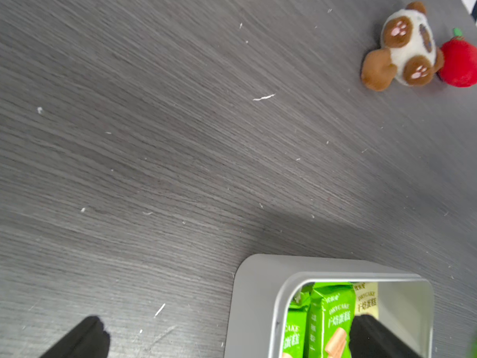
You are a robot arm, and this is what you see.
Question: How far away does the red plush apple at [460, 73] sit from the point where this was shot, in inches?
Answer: 13.8 in.

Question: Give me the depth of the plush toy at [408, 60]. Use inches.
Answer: 11.0 in.

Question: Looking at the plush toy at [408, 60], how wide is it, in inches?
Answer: 3.3 in.

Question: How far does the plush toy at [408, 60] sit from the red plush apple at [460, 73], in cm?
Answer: 14.1 cm.

